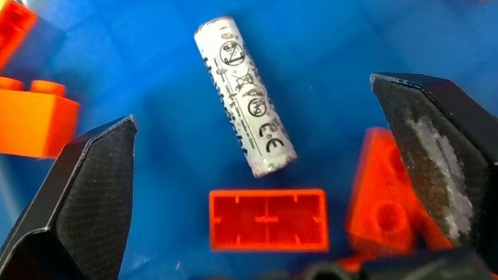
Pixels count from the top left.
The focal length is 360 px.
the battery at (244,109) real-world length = 5 cm.
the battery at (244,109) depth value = 11 cm.
